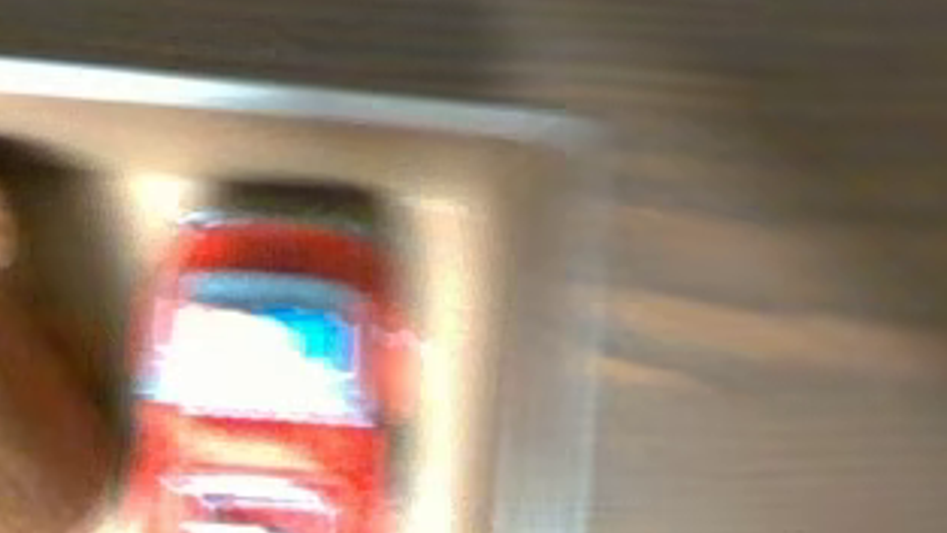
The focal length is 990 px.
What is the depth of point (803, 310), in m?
0.277
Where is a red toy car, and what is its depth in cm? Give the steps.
Location: (273, 352)
Endpoints: (141, 402), (391, 421)
Size in the image = √((391 - 141)² + (421 - 402)²) = 251 px
Physical size ≈ 5.5 cm
Depth = focal length · physical size / size in the image = 990 · 5.5 / 251 = 21.7 cm
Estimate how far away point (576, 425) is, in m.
0.274
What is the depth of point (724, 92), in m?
0.283
